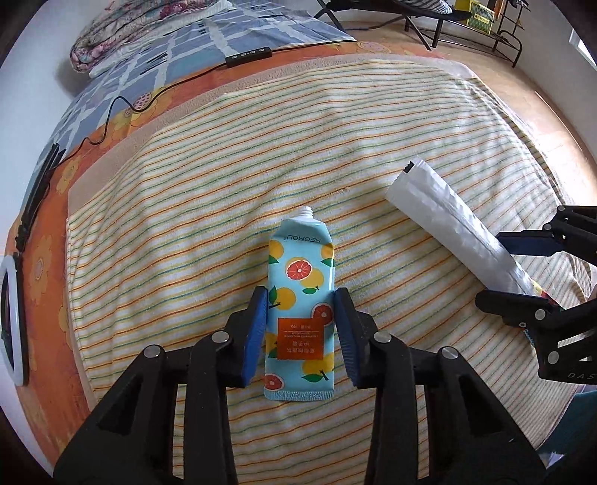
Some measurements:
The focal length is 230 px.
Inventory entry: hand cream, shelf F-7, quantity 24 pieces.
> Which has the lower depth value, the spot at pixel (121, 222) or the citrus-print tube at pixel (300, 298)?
the citrus-print tube at pixel (300, 298)
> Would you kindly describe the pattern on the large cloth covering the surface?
It has thin orange and green stripes on a pale cream background.
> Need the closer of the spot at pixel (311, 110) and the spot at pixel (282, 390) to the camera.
the spot at pixel (282, 390)
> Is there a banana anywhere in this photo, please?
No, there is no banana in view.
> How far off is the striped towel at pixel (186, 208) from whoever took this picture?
144 mm
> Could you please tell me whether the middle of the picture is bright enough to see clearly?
Yes, the middle of the picture is well lit and easy to see.
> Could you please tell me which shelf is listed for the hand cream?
Shelf F-7
